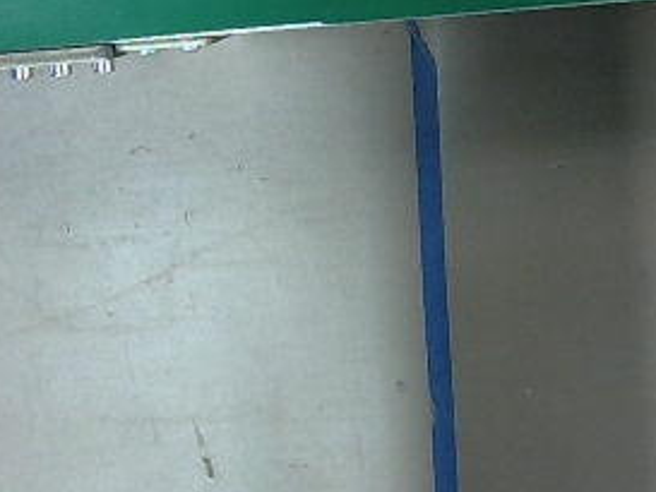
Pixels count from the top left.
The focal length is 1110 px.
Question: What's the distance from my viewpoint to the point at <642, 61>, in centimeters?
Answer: 43.7

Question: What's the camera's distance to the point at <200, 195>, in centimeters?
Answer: 45.7

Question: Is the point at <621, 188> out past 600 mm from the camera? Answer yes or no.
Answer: no

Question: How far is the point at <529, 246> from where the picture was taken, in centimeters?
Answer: 45.8

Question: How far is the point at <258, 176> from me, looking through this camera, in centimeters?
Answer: 45.4

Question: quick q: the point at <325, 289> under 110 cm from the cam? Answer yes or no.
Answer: yes

